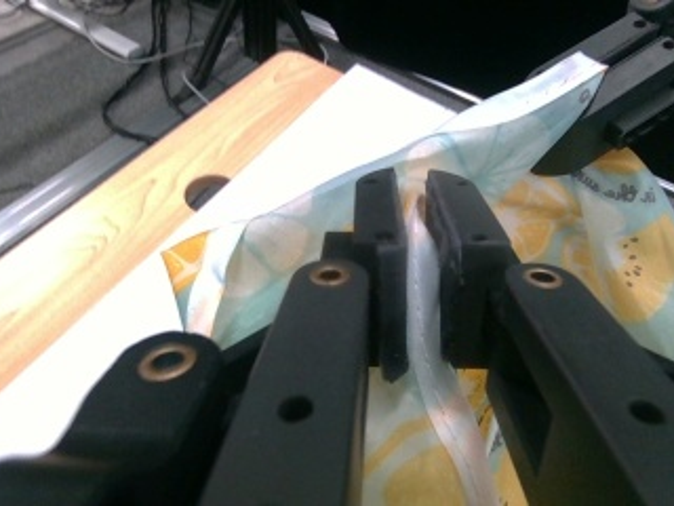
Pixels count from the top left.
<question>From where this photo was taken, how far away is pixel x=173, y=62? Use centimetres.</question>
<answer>149 centimetres</answer>
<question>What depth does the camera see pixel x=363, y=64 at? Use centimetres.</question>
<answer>148 centimetres</answer>
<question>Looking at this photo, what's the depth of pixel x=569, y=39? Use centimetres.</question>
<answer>102 centimetres</answer>
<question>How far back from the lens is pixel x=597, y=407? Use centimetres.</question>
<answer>5 centimetres</answer>
